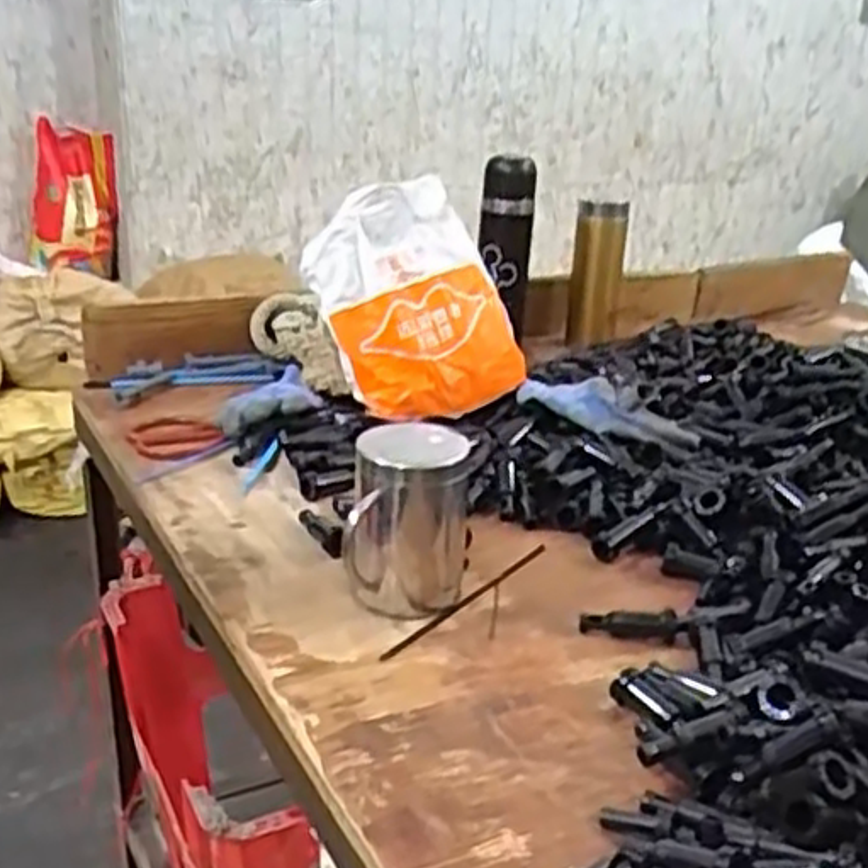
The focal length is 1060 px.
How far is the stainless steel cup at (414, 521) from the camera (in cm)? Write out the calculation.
Edge pixels: (415, 422), (399, 620)
True size ~ 14.2 cm
Size in the image = sqrt((415 - 399)**2 + (620 - 422)**2) = 199 px
Distance = focal length * true size / size in the image = 1060 * 14.2 / 199 = 75.6 cm
